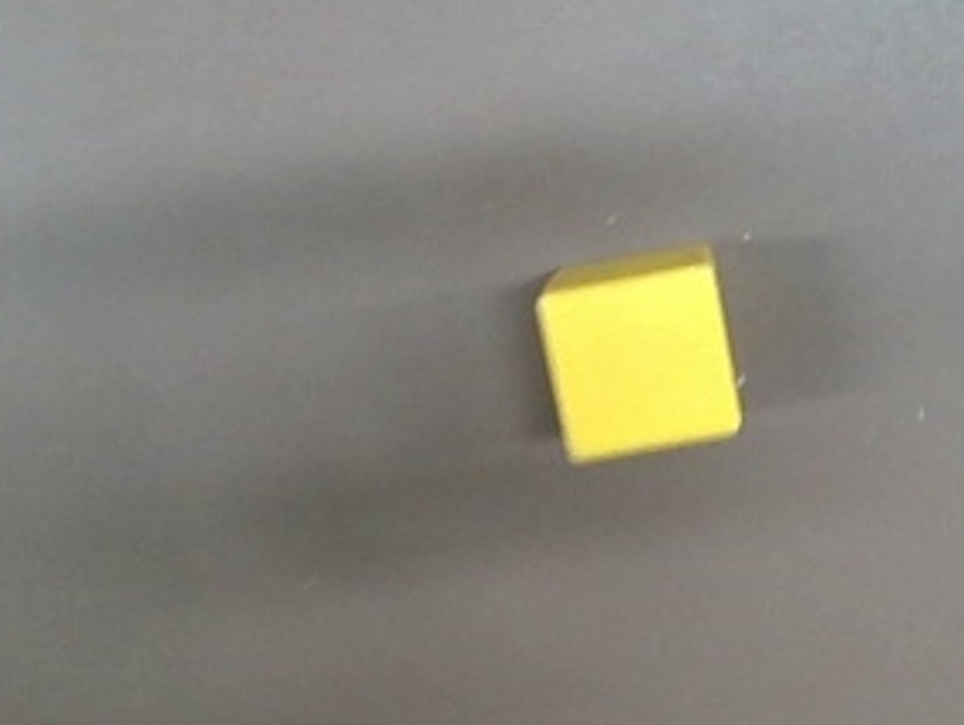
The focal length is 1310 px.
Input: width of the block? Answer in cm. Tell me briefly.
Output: Approximately 5.2 centimeters.
